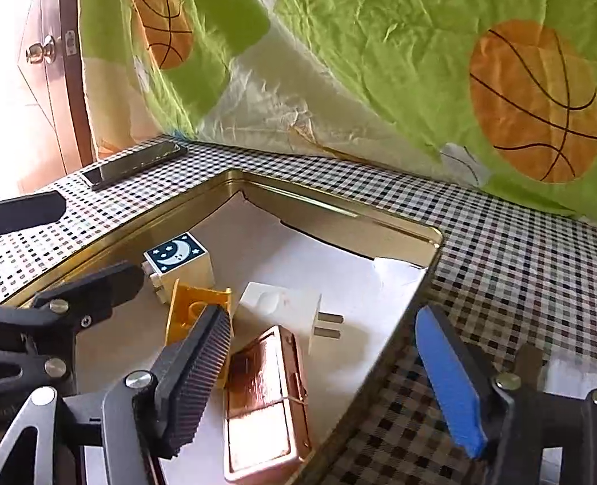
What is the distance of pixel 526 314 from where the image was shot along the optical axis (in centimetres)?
21.8

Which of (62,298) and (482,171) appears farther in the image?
(482,171)

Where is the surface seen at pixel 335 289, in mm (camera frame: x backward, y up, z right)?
(-246, -33, 26)

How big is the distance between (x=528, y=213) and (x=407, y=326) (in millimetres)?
259

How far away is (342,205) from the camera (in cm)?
26.7

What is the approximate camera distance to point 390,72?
0.326 m

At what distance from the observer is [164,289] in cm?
21.7

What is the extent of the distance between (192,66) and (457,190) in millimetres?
393

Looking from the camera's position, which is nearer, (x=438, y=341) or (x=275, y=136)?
(x=438, y=341)

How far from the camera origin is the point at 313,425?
0.160 metres

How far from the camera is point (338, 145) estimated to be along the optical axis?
0.427m

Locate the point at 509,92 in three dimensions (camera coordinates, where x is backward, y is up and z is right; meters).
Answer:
(-0.269, 0.141, 0.201)

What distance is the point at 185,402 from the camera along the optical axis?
0.076m

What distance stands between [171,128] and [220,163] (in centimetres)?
14.5

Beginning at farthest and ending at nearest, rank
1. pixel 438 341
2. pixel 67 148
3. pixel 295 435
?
pixel 67 148 → pixel 295 435 → pixel 438 341

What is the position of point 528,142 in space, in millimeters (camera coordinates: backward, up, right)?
(-283, 96, 226)

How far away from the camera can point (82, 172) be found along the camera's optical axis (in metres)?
0.460

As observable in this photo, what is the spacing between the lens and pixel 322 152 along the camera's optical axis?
0.445 meters

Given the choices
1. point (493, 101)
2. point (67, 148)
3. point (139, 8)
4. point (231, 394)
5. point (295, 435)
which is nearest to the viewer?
point (295, 435)

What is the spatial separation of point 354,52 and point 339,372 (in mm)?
315

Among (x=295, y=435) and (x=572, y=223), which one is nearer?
(x=295, y=435)

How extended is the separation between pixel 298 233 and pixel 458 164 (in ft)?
0.656

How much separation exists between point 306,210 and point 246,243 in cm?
5.6
